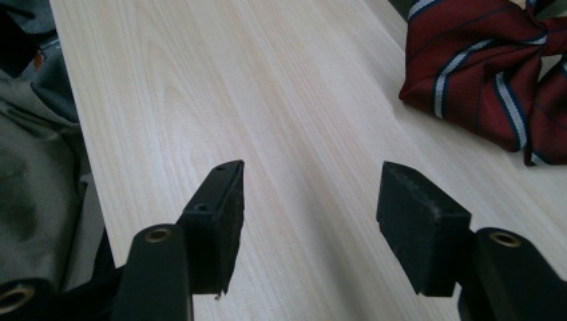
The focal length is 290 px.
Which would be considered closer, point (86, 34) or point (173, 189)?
point (173, 189)

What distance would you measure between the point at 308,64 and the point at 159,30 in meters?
0.118

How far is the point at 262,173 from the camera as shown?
0.175 metres

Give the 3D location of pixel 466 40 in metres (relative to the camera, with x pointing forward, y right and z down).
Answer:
(0.145, 0.092, -0.060)

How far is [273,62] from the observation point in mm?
194

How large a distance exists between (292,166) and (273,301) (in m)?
0.075

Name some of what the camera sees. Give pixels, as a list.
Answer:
- striped tie [483, 74]

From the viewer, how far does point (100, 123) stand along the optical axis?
0.665ft

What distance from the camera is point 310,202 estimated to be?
166mm

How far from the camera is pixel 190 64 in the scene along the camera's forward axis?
204 millimetres

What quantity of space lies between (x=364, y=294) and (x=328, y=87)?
121 mm

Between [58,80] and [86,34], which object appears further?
[58,80]

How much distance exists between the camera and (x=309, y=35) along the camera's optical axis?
195 millimetres

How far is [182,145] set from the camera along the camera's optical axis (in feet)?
0.617

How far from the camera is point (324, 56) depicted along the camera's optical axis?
0.189 m

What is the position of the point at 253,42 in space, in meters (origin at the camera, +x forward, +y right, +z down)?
(0.201, -0.021, -0.082)

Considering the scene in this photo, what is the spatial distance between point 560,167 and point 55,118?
399 mm

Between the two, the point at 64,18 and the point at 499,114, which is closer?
the point at 499,114
